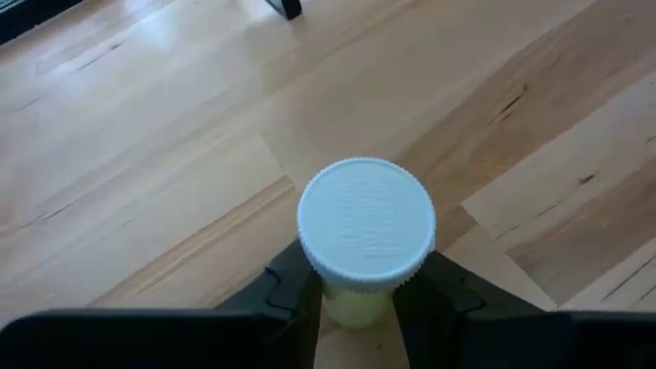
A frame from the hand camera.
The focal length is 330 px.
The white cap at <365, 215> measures 2.8 centimetres across.
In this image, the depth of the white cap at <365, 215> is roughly 7.0 centimetres.
